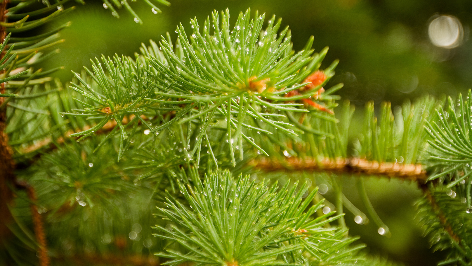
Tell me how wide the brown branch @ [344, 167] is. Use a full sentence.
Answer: The width across the brown branch @ [344, 167] works out to 6 mm.
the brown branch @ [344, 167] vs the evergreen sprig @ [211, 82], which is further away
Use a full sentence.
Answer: As for the brown branch @ [344, 167] and the evergreen sprig @ [211, 82], the farther away is the brown branch.
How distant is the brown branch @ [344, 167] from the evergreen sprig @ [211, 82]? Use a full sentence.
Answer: A straight line from the evergreen sprig @ [211, 82] to the brown branch @ [344, 167] would be 80 mm long.
